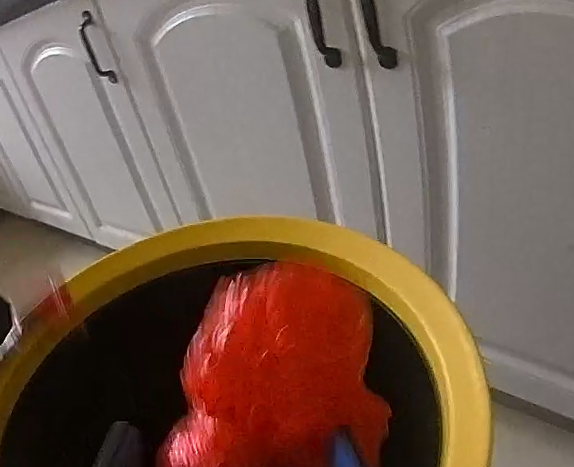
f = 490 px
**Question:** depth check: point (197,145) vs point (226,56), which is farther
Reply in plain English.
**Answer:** Point (197,145) is further away.

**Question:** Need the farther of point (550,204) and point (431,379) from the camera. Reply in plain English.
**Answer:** Point (550,204).

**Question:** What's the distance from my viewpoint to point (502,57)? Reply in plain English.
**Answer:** About 38.0 centimeters.

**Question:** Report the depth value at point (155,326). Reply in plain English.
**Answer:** 31.7 centimeters or so.

